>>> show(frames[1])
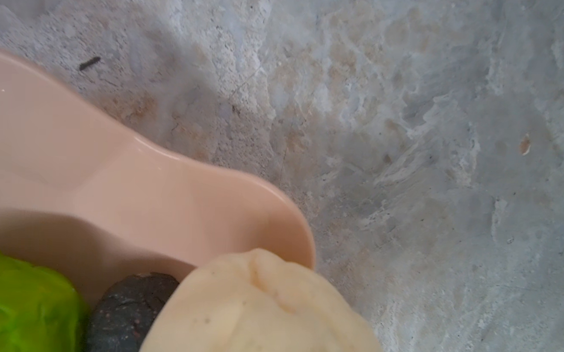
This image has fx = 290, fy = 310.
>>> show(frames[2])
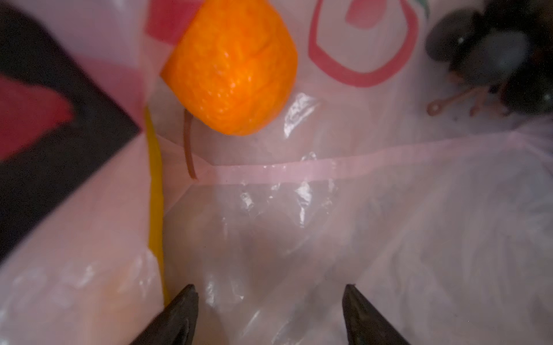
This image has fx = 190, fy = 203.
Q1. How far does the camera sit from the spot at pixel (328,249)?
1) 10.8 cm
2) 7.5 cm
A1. 1

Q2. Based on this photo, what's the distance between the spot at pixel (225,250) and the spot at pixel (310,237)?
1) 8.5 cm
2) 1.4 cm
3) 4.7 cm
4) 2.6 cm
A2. 3

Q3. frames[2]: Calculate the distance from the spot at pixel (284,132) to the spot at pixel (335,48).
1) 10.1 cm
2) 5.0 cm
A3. 2

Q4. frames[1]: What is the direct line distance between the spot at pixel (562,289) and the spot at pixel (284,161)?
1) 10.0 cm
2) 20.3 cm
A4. 2

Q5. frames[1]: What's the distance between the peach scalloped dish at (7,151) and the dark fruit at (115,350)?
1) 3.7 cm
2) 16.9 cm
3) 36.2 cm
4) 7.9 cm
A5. 4

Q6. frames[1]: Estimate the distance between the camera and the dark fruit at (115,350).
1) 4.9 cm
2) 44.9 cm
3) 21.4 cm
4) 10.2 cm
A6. 4

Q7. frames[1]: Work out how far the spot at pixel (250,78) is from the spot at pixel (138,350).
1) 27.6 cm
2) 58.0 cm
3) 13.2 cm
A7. 3

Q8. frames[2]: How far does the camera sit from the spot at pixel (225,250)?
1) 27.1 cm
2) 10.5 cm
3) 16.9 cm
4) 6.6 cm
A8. 2

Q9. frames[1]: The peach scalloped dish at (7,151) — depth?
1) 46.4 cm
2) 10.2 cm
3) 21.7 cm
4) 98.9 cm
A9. 2

